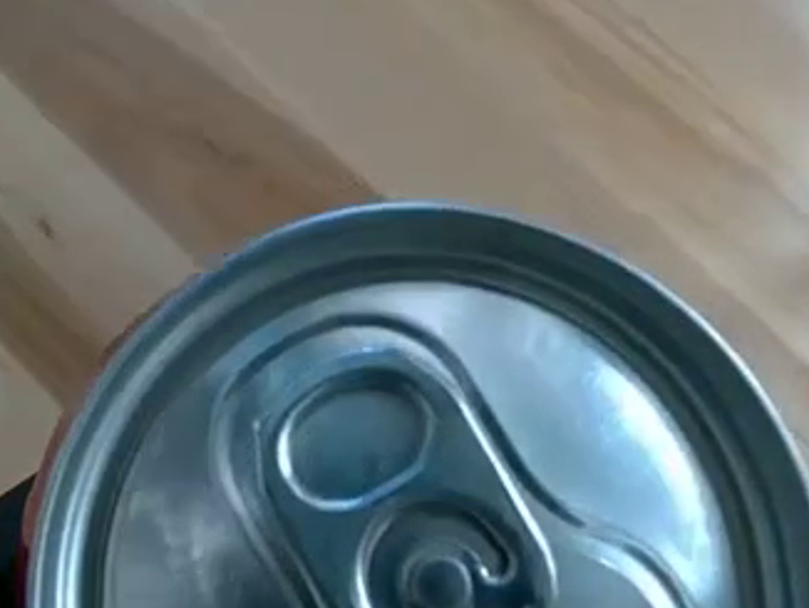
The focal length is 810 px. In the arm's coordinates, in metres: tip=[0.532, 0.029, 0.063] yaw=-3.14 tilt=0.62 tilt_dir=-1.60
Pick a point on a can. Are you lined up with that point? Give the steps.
Can: at (435, 562)
Where the gripper would land if lowered straight down: (377, 479)
Gap right in the image ≈ -0.001 m
Gap up in the image ≈ -0.011 m
Image right, in the arm's axes = (cos(yaw), sin(yaw)) = (cos(-3.14), sin(-3.14)) = (-1.000, -0.002)
Image up, in the arm's axes = (-sin(yaw), cos(yaw)) = (0.002, -1.000)
Move = gap right × image right + gap up × image up = -0.001 × (-1.000, -0.002) + (-0.011) × (0.002, -1.000) = (0.001, 0.011) m
Target = tip + move = (0.532, 0.029) + (0.001, 0.011) = (0.533, 0.040) m
Length of the move = √(0.001² + 0.011²) = 0.011 m
Lined up (within 0.02 m)? 0.011 < 0.02, so yes
